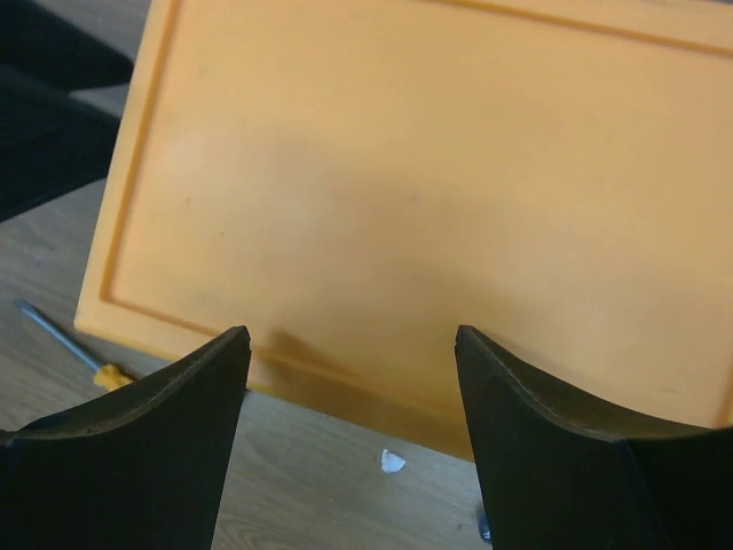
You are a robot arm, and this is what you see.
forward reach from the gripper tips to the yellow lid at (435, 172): 46 mm
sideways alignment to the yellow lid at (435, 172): 29 mm right
